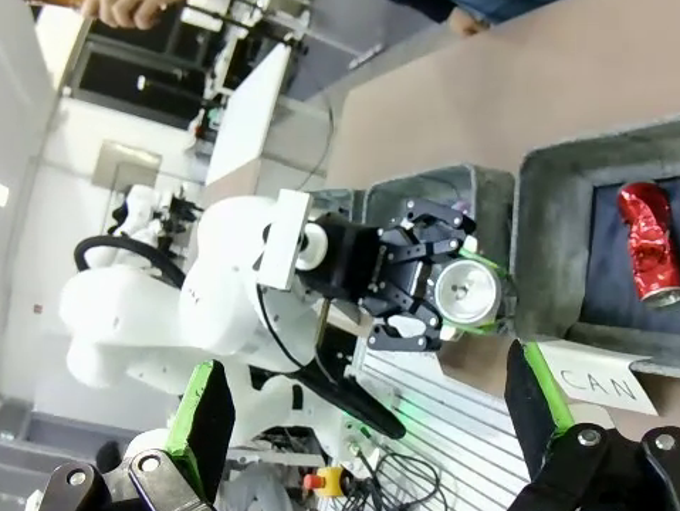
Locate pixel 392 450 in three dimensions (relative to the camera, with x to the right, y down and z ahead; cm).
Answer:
(10.9, 41.2, 103.8)

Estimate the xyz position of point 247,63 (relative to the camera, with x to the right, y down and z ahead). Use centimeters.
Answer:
(-101.4, -209.3, 533.4)

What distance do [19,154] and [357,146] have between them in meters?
4.69

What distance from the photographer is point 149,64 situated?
6.04 m

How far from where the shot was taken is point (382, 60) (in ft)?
10.10

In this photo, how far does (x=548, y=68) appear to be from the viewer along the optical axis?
68.8 cm

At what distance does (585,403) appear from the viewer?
1.673 feet

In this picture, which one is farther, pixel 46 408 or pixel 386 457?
pixel 46 408

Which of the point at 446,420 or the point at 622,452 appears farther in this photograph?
the point at 446,420

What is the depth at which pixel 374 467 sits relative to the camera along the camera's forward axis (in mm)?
1076

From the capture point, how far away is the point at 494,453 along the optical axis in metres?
0.80

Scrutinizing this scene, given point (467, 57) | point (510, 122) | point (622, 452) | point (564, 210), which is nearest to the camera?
point (622, 452)

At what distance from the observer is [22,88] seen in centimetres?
397.0

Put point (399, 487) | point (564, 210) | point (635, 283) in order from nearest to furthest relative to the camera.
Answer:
point (635, 283), point (564, 210), point (399, 487)

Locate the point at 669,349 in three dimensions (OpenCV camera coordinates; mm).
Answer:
(325, 95, 435)

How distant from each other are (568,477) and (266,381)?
1.01m

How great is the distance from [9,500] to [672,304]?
441.4 cm

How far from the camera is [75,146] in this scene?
5.66m

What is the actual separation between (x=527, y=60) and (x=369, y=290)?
510mm

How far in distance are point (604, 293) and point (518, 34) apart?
46.4 centimetres

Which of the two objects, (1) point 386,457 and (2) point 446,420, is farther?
(1) point 386,457

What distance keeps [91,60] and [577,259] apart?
6642 mm

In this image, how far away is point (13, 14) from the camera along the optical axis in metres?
3.09
